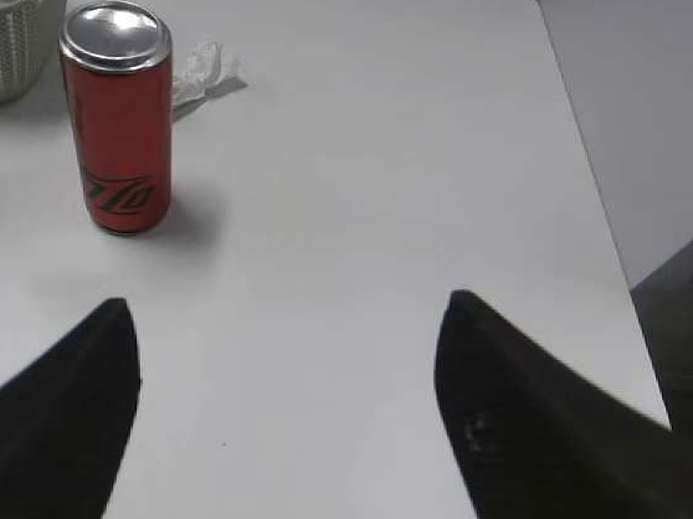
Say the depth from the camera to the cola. 313 millimeters
